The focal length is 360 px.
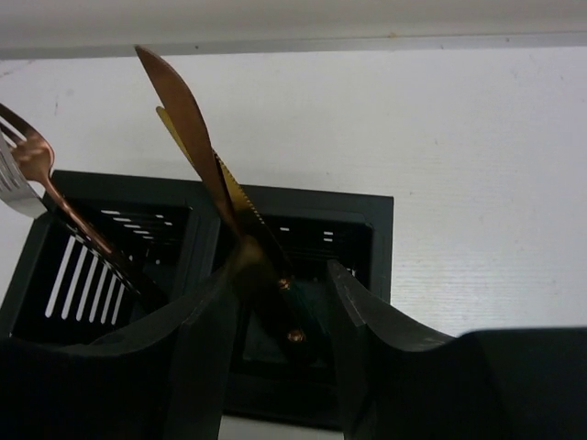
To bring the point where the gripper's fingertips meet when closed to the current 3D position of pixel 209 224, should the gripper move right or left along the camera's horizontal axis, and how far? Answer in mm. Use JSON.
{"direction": "left", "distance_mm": 37}

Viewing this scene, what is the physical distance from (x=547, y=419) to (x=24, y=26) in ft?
1.85

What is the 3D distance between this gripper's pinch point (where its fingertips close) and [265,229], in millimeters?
39

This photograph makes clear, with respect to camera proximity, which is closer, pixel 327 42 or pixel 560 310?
pixel 560 310

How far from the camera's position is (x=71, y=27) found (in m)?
0.41

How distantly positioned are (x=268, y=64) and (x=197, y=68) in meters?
0.08

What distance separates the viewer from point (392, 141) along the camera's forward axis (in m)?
0.34

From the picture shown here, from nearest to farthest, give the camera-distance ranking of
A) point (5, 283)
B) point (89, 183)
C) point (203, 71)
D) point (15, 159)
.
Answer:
point (15, 159), point (89, 183), point (5, 283), point (203, 71)

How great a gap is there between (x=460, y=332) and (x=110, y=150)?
1.168 feet

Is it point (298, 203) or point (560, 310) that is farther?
point (560, 310)

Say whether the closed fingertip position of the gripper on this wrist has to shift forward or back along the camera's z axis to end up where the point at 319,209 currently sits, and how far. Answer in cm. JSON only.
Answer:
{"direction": "forward", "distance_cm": 3.1}

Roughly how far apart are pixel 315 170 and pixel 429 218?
109 millimetres

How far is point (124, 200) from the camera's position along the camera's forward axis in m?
0.19

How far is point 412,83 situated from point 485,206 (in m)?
0.14

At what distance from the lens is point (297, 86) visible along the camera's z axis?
14.42 inches

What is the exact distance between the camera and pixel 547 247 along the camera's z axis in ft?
0.96

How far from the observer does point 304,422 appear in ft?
0.49

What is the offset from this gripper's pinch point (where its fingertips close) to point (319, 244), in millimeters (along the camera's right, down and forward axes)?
(19, -7, 54)

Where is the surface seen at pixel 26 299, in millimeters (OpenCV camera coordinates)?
(-133, 38, 176)

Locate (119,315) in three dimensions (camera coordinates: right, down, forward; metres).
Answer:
(-0.122, 0.065, 0.249)

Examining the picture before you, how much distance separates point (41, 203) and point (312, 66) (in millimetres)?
286

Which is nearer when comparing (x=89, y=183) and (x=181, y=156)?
(x=89, y=183)

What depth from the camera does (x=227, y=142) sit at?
0.35 m

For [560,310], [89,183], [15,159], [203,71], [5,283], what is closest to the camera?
[15,159]

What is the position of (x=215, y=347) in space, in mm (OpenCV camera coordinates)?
(-22, 34, 98)

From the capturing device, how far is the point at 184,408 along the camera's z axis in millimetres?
72

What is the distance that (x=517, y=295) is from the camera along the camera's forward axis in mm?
283
